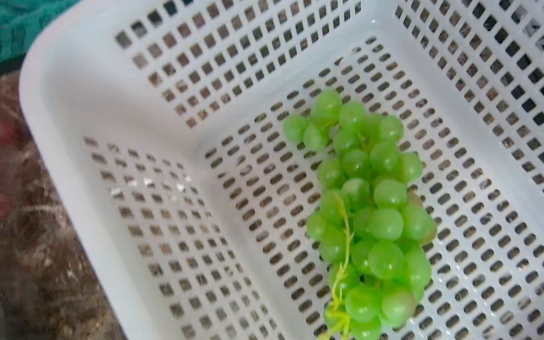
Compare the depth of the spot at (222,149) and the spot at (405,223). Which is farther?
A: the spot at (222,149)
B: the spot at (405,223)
A
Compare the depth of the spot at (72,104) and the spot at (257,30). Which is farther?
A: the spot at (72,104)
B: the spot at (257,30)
B
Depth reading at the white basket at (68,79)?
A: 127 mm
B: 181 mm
B
